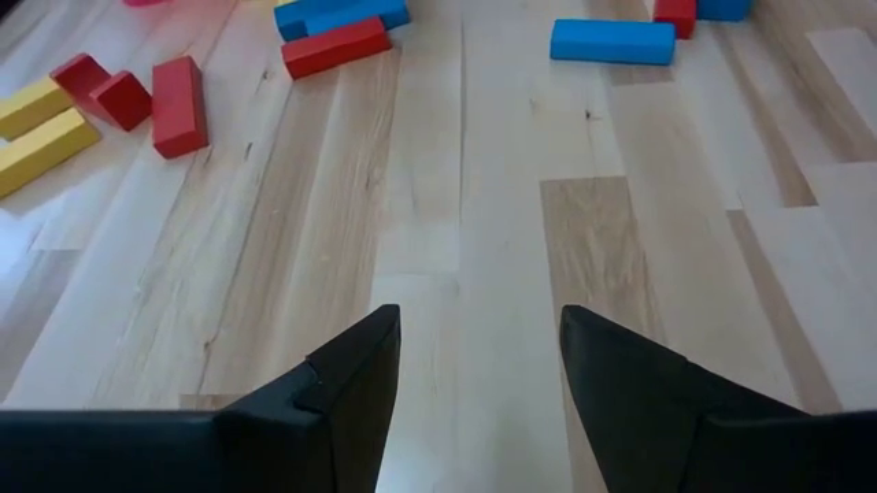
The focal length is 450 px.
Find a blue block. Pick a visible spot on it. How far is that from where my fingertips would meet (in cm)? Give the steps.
Where the fingertips would meet: pixel (483, 328), depth ≈ 11.0 cm
Blue block: pixel (620, 41), depth ≈ 27.6 cm
Ahead = object depth - fingertip depth = 27.6 - 11.0 = 16.6 cm
Right of the fingertips ≈ 10.1 cm
Down from the fingertips ≈ -15.0 cm
Total distance = √(ahead² + right² + down²) = √(16.6² + 10.1² + (-15.0)²) = 24.5 cm
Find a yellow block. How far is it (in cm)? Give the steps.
Pixel: (50, 144)
Edges: (30, 133), (51, 168)
Span in pixels = √((51 - 30)² + (168 - 133)²) = 41 px
Actual span ≈ 2.7 cm
Distance = focal length × actual span / span in pixels = 450 × 2.7 / 41 = 29.6 cm
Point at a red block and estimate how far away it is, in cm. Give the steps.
Pixel: (315, 54)
Edges: (285, 62), (385, 31)
Span in pixels = √((385 - 285)² + (62 - 31)²) = 105 px
Actual span ≈ 7.3 cm
Distance = focal length × actual span / span in pixels = 450 × 7.3 / 105 = 31.3 cm
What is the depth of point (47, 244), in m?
0.263
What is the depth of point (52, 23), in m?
0.407
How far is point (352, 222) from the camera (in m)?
0.244
